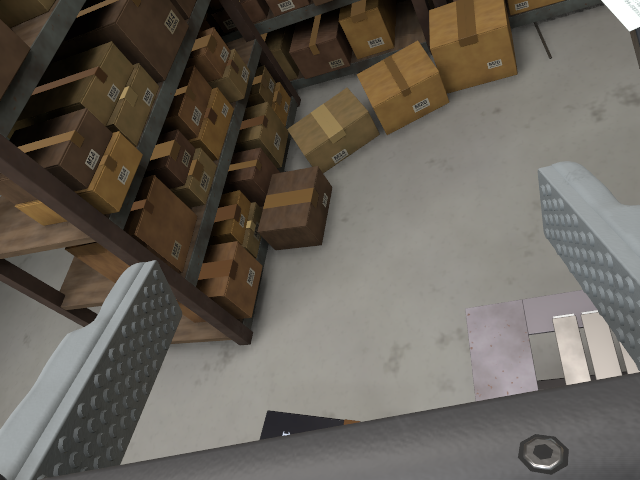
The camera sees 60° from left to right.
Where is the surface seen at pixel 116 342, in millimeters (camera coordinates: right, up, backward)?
(-47, -24, -126)

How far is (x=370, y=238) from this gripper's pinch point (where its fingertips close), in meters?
1.29

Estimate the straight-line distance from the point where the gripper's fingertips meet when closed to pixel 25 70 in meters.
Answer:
0.96

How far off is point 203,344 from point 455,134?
0.89 metres

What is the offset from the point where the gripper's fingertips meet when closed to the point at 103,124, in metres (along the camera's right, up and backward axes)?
(-0.419, 0.222, -0.894)

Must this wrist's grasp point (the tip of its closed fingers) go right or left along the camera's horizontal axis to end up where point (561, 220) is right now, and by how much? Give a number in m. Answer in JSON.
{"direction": "right", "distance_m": 0.049}

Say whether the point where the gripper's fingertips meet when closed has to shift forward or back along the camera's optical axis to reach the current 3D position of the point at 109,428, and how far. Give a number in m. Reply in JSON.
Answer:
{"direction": "back", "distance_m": 0.036}

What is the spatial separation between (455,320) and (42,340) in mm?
1352

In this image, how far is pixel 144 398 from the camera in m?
0.13

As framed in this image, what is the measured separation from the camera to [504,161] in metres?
1.38

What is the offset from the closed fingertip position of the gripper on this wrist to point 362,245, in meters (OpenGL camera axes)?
(0.104, -0.013, -1.280)

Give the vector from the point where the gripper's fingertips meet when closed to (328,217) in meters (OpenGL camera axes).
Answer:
(0.017, 0.065, -1.386)

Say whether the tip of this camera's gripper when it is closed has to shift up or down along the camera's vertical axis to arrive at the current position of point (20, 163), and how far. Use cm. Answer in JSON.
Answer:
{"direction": "up", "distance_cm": 12.6}

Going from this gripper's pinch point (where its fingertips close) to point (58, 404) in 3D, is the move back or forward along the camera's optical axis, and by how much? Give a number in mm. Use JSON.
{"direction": "back", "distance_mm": 45}

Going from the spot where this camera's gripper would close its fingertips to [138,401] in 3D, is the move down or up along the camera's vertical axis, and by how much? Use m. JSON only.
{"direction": "down", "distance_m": 0.036}

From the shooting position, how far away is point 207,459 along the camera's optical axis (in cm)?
6.7

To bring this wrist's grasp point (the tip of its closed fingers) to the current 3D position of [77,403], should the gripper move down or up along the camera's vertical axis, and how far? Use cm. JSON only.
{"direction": "down", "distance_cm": 3.0}

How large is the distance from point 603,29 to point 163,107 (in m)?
1.17

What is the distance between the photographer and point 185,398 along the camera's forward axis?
1415 millimetres

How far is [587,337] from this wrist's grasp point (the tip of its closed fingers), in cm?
60.6
